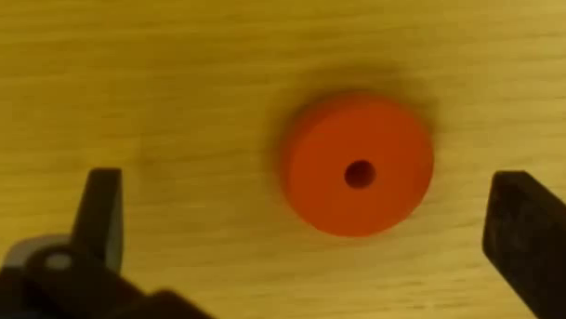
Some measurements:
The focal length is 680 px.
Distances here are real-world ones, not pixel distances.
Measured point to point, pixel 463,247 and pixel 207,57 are 0.089 m apart.
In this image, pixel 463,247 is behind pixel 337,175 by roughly 0.027 m.
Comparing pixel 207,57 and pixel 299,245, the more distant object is pixel 299,245.
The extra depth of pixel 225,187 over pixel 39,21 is 0.027 m.
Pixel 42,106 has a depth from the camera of 0.159 m.
